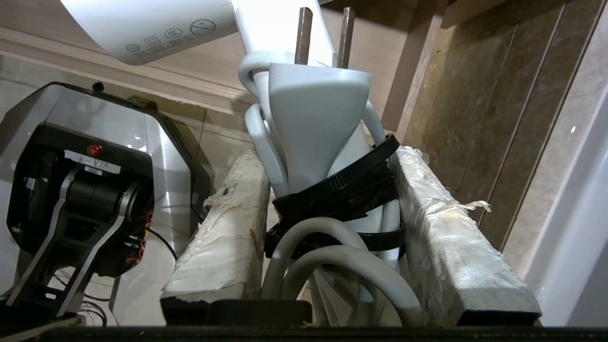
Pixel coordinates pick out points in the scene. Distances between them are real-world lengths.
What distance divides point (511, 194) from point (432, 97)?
1.224 feet

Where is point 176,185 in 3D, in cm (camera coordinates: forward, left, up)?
(74.2, 31.1, -3.3)

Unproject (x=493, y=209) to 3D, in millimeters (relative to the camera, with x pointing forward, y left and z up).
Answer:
(447, -283, -56)

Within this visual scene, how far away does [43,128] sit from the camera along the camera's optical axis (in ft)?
2.254

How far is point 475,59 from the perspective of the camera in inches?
22.80

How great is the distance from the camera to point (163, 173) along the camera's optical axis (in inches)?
28.27

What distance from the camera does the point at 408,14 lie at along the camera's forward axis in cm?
63.2

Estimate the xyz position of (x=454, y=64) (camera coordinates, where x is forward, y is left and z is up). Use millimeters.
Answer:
(652, -327, 232)

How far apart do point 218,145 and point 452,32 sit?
69.3 centimetres

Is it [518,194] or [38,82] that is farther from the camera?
[38,82]

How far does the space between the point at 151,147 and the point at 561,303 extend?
0.790 meters

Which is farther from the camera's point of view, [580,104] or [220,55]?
[220,55]

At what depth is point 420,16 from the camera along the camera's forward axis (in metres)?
0.589

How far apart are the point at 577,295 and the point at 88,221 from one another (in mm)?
1009

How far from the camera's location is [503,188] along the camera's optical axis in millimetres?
438

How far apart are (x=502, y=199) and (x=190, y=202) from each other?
668mm

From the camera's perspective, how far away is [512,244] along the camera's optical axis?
1.361 ft

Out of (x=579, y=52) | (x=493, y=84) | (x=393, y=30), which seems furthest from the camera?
(x=393, y=30)

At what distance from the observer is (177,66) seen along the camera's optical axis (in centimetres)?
64.5

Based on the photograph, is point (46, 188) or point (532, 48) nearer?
point (532, 48)

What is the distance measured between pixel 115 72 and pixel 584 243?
2.409ft

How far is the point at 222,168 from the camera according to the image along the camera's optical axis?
954 mm

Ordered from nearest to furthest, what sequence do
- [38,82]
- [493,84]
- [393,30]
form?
[493,84] → [393,30] → [38,82]
